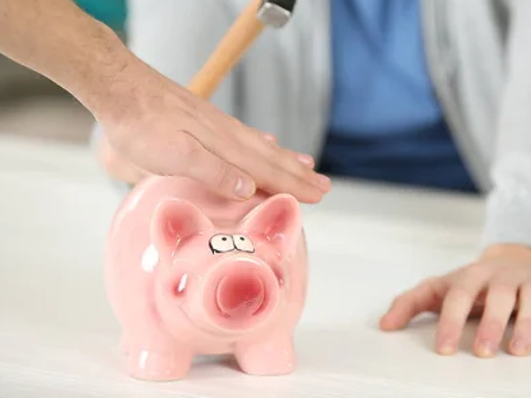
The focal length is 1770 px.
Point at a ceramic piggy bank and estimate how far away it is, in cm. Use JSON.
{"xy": [203, 278], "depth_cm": 133.8}
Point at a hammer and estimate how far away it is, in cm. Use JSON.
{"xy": [260, 8], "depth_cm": 146.5}
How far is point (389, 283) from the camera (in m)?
1.688
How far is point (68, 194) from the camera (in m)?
1.926
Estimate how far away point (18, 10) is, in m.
1.360
